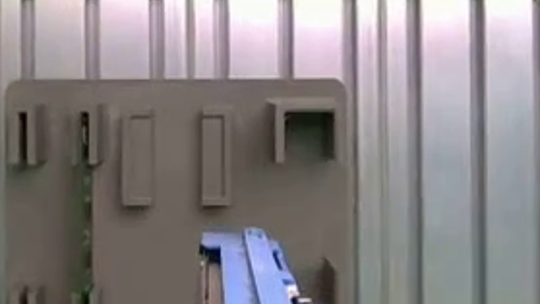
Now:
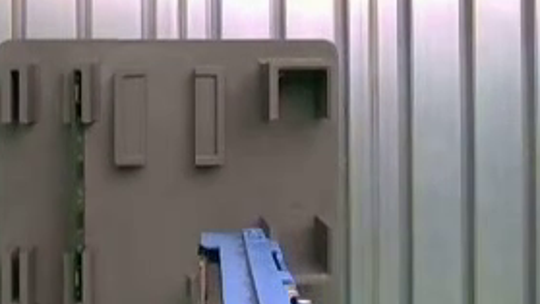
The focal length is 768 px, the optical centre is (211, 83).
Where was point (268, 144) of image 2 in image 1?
[275, 185]
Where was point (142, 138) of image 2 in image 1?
[149, 179]
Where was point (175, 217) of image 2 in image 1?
[182, 257]
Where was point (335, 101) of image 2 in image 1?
[343, 142]
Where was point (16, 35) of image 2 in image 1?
[25, 75]
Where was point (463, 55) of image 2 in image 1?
[474, 93]
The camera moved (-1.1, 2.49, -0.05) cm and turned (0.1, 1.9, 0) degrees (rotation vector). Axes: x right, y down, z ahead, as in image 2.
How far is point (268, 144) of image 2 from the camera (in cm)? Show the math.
Same point in image 1: (275, 185)
Lens distortion: small
With the camera's turn undone = (275, 185) rotated by (-0.1, -1.9, 0) degrees = (249, 186)
Parallax in y = 186 - 144 = 42 px
Pixels from centre = 186 - 83 = 103 px
Depth = (focal length × move down - pixels from centre × move ahead) / parallax = (768 × 2.49 - 103 × (-0.05)) / 42 = (1912.32 - (-5.15)) / 42 = 1917.47 / 42 = 45.7 cm
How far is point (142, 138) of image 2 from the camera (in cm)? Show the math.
Same point in image 1: (149, 179)
Lens distortion: small
With the camera's turn undone = (149, 179) rotated by (-0.1, -1.9, 0) degrees = (123, 181)
Parallax in y = 181 - 138 = 43 px
Pixels from centre = 181 - 83 = 98 px
Depth = (focal length × move down - pixels from centre × move ahead) / parallax = (768 × 2.49 - 98 × (-0.05)) / 43 = (1912.32 - (-4.9)) / 43 = 1917.22 / 43 = 44.6 cm
